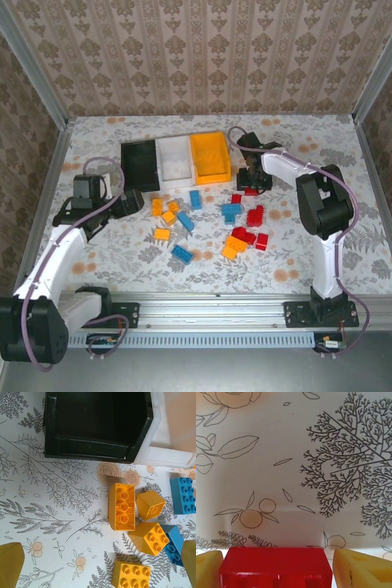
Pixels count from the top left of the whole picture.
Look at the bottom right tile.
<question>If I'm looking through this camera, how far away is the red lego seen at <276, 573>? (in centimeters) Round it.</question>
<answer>8 centimeters</answer>
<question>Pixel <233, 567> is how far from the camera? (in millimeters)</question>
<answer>81 millimeters</answer>
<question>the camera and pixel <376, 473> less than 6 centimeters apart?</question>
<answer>No</answer>
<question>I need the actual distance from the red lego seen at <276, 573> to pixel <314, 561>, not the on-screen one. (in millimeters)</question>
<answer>20 millimeters</answer>
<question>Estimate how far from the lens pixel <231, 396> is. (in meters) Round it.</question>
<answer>0.08 meters</answer>
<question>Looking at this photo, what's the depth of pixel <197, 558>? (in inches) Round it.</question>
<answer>3 inches</answer>
